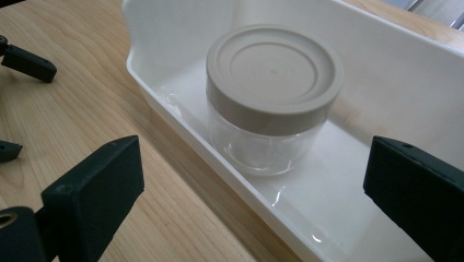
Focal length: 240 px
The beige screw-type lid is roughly 7.2 cm across.
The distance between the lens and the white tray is 18.1 cm.
